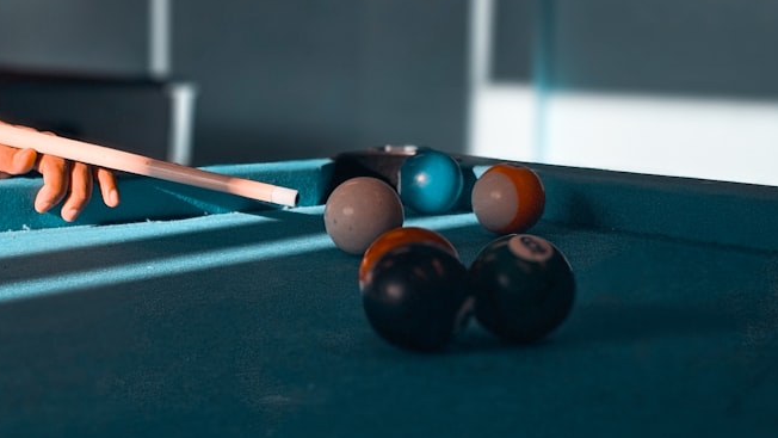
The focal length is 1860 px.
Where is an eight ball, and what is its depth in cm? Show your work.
Location: (522, 288)
Endpoints: (513, 235), (530, 341)
Size in pixels = sqrt((530 - 513)**2 + (341 - 235)**2) = 107 px
Real size ~ 5.7 cm
Distance from the camera = focal length * real size / size in pixels = 1860 * 5.7 / 107 = 99.1 cm
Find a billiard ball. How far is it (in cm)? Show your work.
Location: (417, 296)
Endpoints: (363, 301), (470, 292)
Size in pixels = sqrt((470 - 363)**2 + (301 - 292)**2) = 107 px
Real size ~ 5.7 cm
Distance from the camera = focal length * real size / size in pixels = 1860 * 5.7 / 107 = 99.1 cm
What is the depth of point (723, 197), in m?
1.285
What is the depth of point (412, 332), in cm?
97.2
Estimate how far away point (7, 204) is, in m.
1.322
